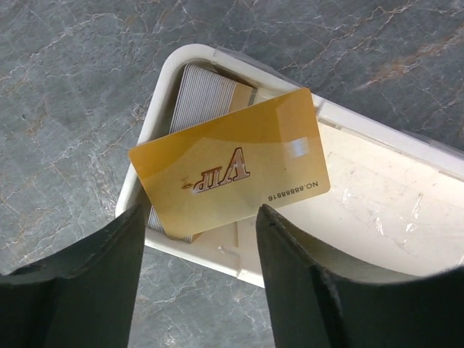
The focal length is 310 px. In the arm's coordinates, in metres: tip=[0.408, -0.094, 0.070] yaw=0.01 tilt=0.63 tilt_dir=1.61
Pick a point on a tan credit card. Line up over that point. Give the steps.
Tan credit card: at (240, 162)
Spot straight below the gripper: (200, 206)
Offset right in the picture ≈ 0.019 m
Offset up in the picture ≈ 0.023 m
Picture right, in the arm's axes = (cos(yaw), sin(yaw)) = (cos(0.01), sin(0.01)) = (1.000, 0.010)
Picture up, in the arm's axes = (-sin(yaw), cos(yaw)) = (-0.010, 1.000)
Move = offset right × picture right + offset up × picture up = 0.019 × (1.000, 0.010) + 0.023 × (-0.010, 1.000) = (0.019, 0.023) m
Goal = tip + move = (0.408, -0.094) + (0.019, 0.023) = (0.427, -0.071) m
Length of the move = √(0.019² + 0.023²) = 0.030 m
Lined up before the move (within 0.02 m)? 0.030 ≥ 0.02, so no
